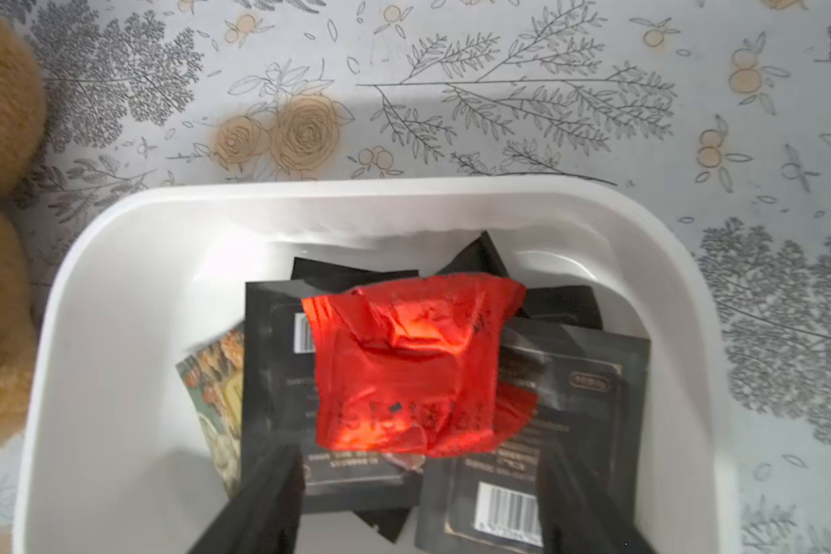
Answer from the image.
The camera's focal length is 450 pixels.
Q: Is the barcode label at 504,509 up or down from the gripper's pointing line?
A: Down
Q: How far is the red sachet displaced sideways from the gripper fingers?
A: Left: 0.007 m
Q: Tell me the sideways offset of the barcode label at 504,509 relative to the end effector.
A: Right: 0.031 m
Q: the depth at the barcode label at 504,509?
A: 0.172 m
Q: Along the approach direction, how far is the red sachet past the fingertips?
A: 0.071 m
